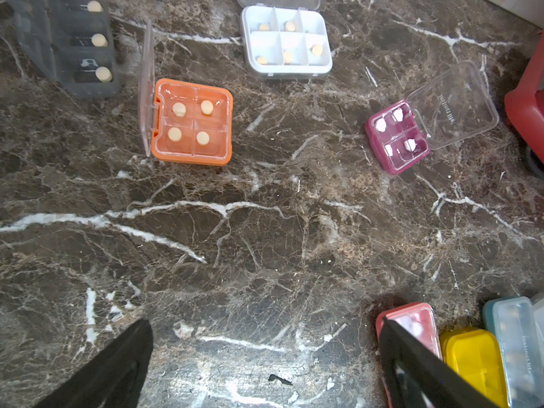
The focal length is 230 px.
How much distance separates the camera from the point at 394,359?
0.09 m

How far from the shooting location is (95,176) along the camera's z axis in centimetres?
18.6

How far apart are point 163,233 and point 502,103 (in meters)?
0.50

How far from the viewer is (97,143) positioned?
189mm

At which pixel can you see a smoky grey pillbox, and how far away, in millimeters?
(83, 49), 178 millimeters

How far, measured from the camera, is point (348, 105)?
0.27 metres

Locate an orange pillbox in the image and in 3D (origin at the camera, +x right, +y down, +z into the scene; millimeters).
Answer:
[192, 121], at (-73, -71, 206)

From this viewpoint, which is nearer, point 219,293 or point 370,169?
point 219,293

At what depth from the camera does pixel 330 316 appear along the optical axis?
0.23 meters

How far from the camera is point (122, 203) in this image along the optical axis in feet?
0.62

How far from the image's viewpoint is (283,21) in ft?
0.80

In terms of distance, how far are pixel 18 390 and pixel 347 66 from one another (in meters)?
0.41

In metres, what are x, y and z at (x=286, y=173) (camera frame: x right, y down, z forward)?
(0.015, -0.030, 0.238)

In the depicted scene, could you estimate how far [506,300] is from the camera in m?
0.28

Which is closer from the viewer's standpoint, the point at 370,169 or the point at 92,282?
the point at 92,282

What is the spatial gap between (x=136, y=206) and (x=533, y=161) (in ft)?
1.71

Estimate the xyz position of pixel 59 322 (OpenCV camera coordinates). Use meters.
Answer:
(-0.162, 0.084, 0.168)

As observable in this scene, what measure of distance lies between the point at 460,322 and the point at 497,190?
0.598ft
